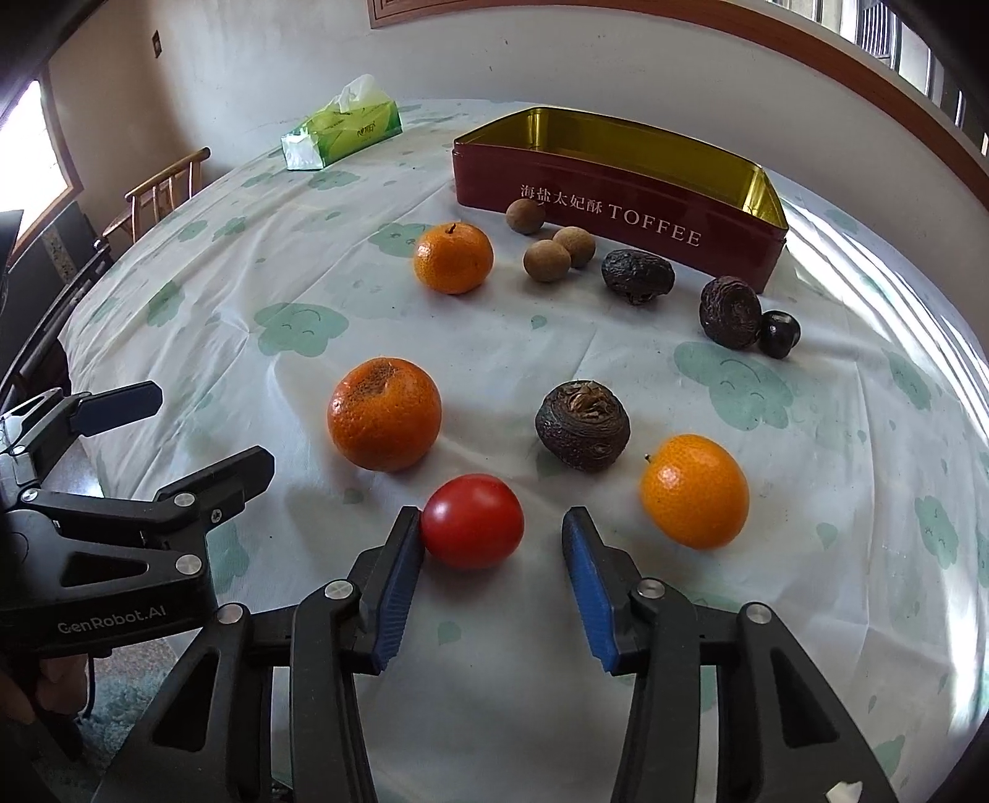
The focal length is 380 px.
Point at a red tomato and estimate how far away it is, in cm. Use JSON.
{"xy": [472, 521], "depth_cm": 10.2}
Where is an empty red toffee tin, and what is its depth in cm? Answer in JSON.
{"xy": [618, 209], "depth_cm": 20.3}
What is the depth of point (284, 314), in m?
0.197
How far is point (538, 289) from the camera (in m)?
0.193
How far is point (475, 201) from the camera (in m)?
0.246
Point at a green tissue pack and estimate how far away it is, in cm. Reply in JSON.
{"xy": [343, 133], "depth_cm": 32.6}
